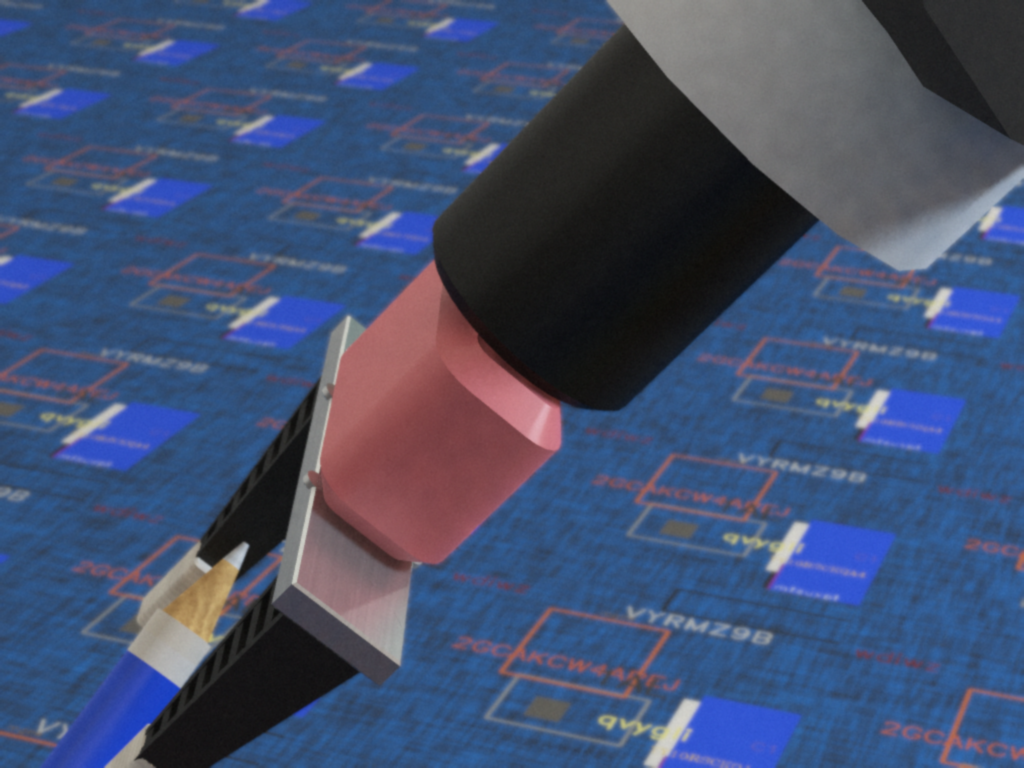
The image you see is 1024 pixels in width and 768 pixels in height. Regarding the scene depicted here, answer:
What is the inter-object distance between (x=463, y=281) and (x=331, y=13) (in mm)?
2293

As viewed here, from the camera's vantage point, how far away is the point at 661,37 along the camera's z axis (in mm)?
342

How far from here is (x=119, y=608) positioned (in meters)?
1.259

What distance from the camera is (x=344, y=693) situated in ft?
3.865

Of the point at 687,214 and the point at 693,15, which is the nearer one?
the point at 693,15

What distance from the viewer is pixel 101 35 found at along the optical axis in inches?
98.46

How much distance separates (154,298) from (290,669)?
54.10 inches

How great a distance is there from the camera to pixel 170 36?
2.504 m

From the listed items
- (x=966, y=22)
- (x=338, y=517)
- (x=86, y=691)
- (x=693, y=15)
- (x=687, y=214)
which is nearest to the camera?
(x=966, y=22)

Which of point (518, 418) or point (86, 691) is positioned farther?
point (86, 691)

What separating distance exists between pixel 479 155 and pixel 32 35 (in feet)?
2.133

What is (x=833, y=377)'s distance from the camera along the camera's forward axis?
160.5 cm

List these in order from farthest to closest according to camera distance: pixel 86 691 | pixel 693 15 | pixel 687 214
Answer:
pixel 86 691
pixel 687 214
pixel 693 15

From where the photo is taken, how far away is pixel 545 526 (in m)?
1.369

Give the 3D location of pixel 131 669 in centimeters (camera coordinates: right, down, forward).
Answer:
(-7.2, 5.4, 43.7)

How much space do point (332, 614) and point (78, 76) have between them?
80.38 inches

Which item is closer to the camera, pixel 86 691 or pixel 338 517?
pixel 338 517

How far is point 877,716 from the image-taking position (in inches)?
46.00

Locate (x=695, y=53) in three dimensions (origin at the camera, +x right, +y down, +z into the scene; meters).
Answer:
(0.027, -0.049, 0.339)

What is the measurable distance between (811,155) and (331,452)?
0.321 feet

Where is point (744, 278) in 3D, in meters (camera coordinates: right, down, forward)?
(0.038, -0.017, 0.377)

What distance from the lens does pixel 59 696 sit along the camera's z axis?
3.834 ft

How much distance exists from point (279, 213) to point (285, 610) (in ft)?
5.181
